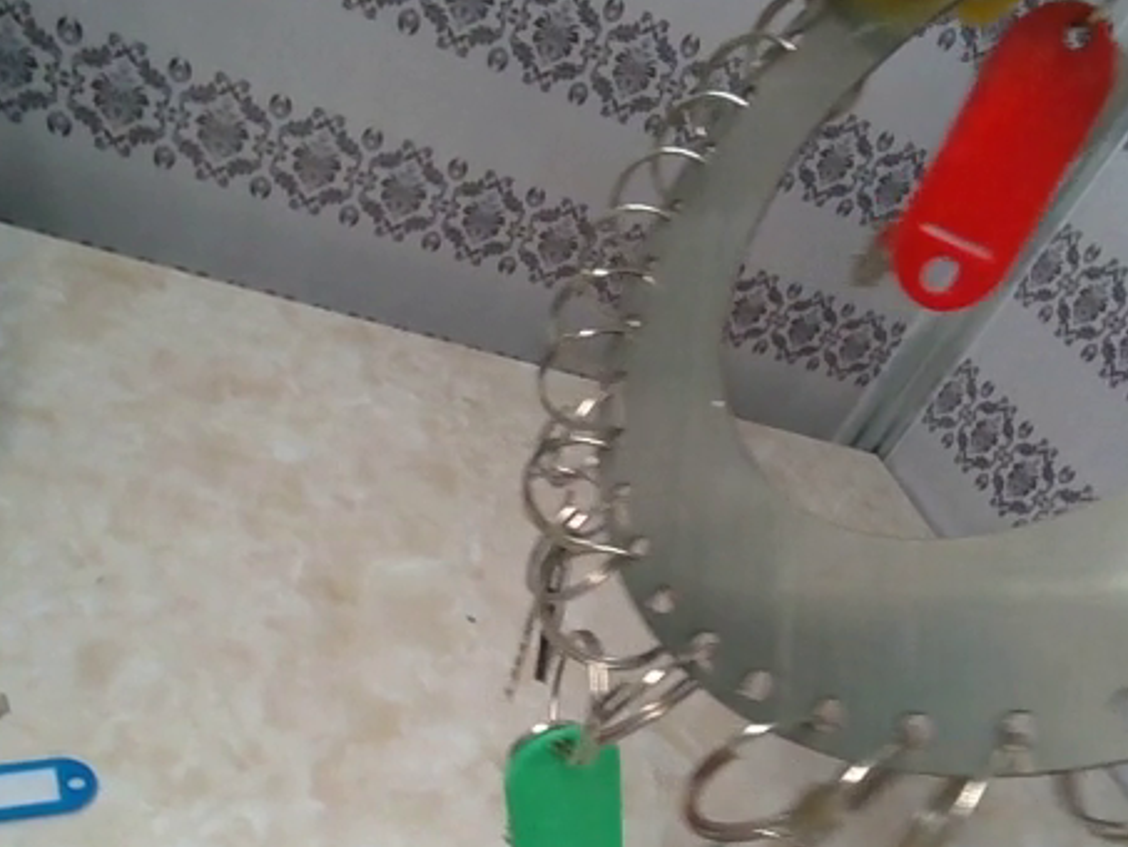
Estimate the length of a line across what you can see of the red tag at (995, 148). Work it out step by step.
Actual size ≈ 2.0 cm
Edge pixels: (954, 124), (1059, 186)
Size in the image = √((1059 - 954)² + (186 - 124)²) = 122 px
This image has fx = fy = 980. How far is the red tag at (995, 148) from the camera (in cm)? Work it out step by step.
Distance from the camera = focal length · actual size / size in the image = 980 · 2.0 / 122 = 16.1 cm
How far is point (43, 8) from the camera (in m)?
0.55
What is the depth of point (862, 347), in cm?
88.5
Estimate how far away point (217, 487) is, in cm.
47.8
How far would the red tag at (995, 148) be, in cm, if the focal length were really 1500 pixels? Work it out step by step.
Distance from the camera = focal length · actual size / size in the image = 1500 · 2.0 / 122 = 24.6 cm
